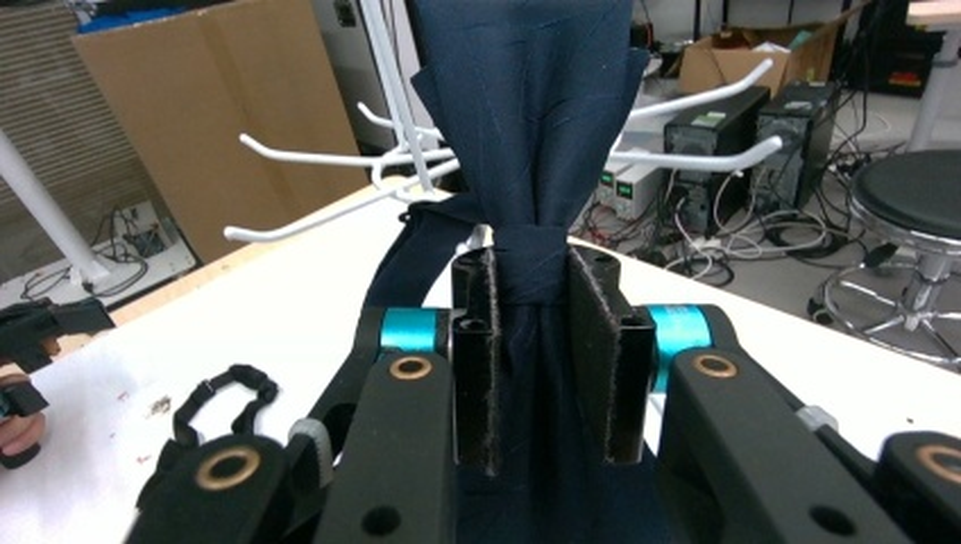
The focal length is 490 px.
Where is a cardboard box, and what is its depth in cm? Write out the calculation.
Position in the image: (209, 73)
Edge pixels: (139, 151), (327, 59)
Apparent span = √((327 - 139)² + (151 - 59)²) = 209 px
Real span ≈ 74.1 cm
Distance from the camera = focal length × real span / apparent span = 490 × 74.1 / 209 = 173.7 cm
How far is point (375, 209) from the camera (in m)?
0.66
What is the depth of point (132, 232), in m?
2.08
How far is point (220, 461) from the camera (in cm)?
5.4
